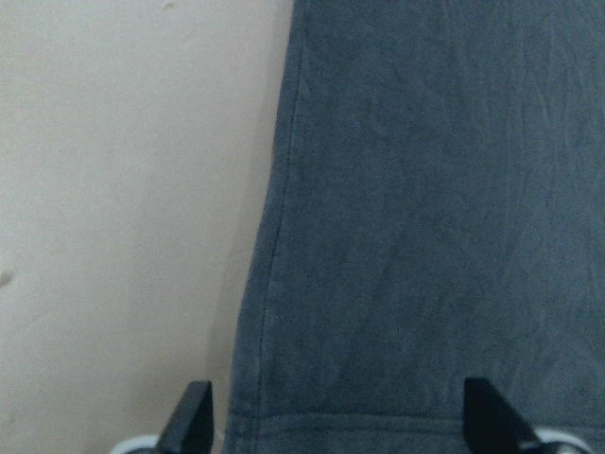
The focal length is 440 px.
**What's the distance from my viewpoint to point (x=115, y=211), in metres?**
0.163 metres.

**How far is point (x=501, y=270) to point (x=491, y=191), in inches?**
1.8 inches.

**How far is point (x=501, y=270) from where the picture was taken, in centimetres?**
24.1 centimetres.

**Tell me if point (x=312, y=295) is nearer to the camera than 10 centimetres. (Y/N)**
N.

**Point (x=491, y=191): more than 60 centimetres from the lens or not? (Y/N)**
N.

